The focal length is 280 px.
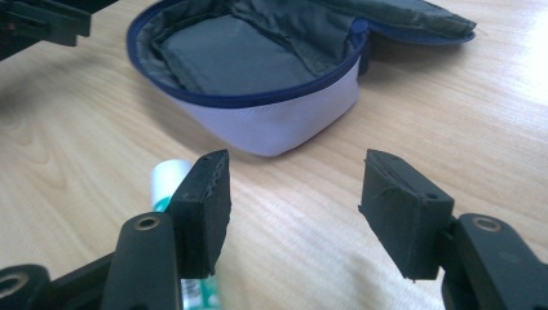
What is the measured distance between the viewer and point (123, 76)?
10.95 inches

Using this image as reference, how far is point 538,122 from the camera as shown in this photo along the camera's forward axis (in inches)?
6.30

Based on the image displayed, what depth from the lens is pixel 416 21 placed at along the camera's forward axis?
0.17m

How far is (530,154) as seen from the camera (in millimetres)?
148

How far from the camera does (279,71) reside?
0.724 ft

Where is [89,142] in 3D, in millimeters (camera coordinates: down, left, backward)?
(-9, 146, -221)

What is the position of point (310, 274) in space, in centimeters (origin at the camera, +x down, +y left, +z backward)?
(5.6, -1.7, -13.0)

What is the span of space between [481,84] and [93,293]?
0.23 meters

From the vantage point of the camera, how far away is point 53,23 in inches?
8.91

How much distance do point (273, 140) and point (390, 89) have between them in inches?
3.85

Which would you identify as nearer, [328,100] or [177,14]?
[328,100]

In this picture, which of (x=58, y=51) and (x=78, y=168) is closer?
(x=78, y=168)

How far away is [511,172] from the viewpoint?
14.4cm

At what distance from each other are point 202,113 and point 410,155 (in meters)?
0.12

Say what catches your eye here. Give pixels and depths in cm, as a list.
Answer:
- pouch [272, 122]: 15.6 cm
- glue stick [169, 177]: 15.0 cm

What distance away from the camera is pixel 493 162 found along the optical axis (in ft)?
0.49

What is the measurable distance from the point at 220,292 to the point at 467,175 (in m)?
0.14

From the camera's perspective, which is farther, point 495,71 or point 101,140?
point 101,140
